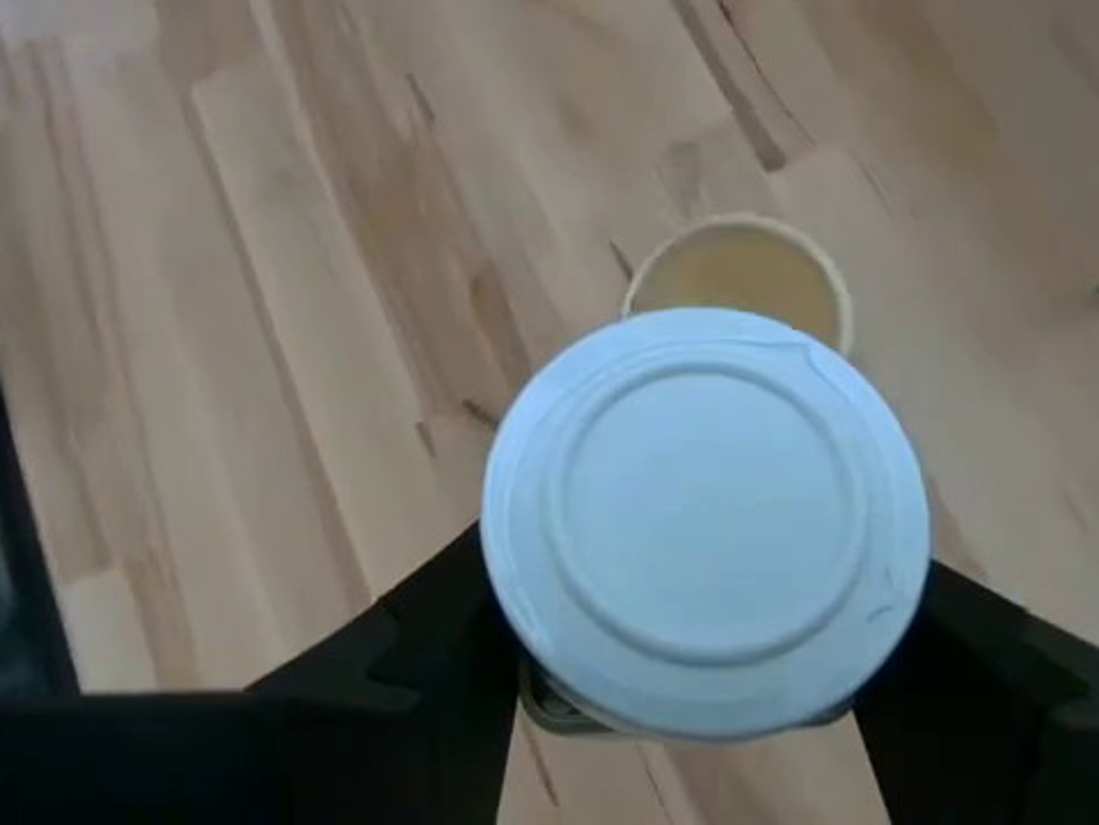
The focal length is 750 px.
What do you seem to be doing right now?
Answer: Holding a container with a round lid above a wooden surface.
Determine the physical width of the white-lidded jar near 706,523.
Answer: around 4.4 cm
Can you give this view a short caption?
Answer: Pale lid in a dark gripper
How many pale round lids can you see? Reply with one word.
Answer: One
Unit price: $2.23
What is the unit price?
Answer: $2.23
